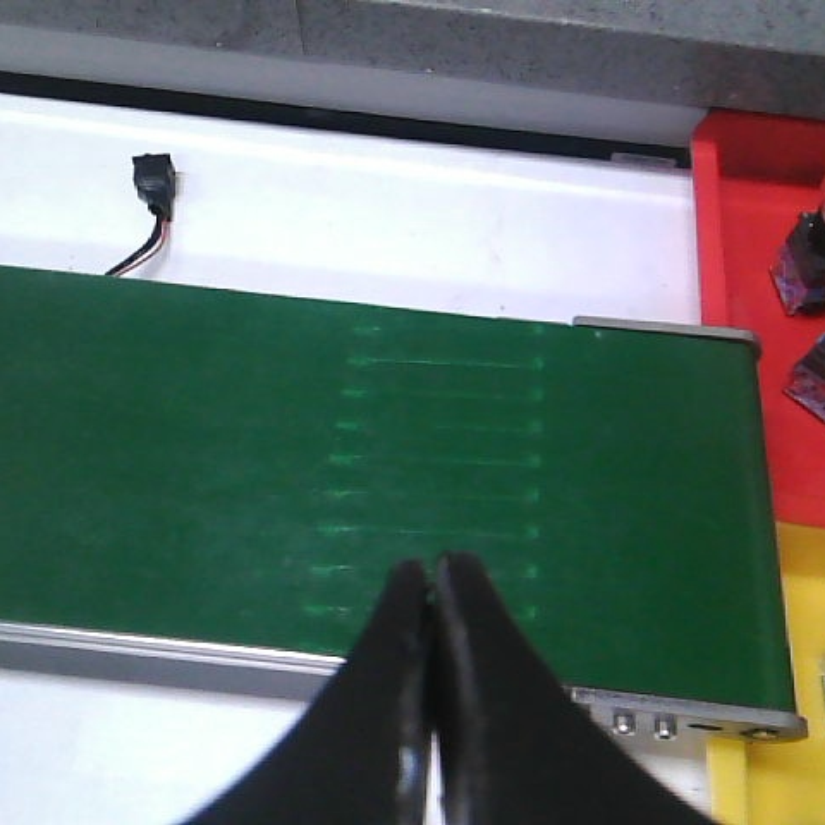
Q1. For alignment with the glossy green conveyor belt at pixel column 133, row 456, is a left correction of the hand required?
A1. yes

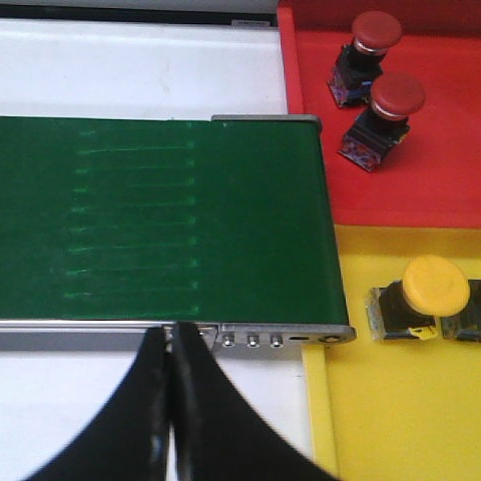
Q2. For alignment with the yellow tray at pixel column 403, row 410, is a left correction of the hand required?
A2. no

